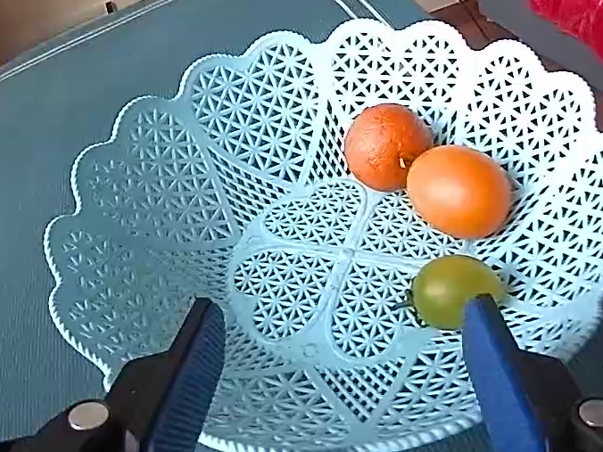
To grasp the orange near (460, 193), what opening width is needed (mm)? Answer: 42 millimeters
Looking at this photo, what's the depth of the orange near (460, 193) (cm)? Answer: 20.7 centimeters
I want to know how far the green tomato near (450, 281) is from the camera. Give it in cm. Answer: 18.2 centimeters
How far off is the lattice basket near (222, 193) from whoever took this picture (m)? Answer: 0.254 meters
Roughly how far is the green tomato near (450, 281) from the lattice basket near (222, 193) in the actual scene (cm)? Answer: 12.1 centimeters
